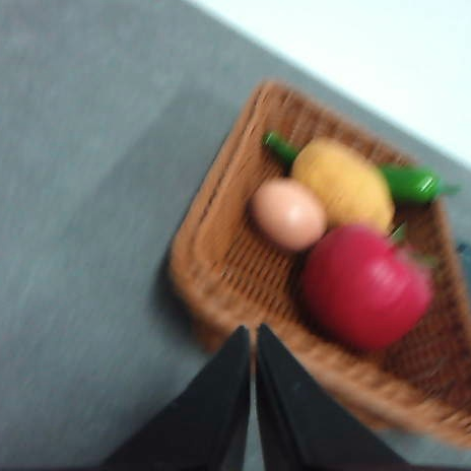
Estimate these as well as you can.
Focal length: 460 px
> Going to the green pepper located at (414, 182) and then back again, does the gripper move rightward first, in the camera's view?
yes
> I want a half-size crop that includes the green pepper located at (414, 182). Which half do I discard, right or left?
left
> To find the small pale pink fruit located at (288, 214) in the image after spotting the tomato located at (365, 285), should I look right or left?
left
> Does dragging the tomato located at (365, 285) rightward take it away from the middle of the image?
yes
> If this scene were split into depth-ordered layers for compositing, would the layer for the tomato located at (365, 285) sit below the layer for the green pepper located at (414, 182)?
no
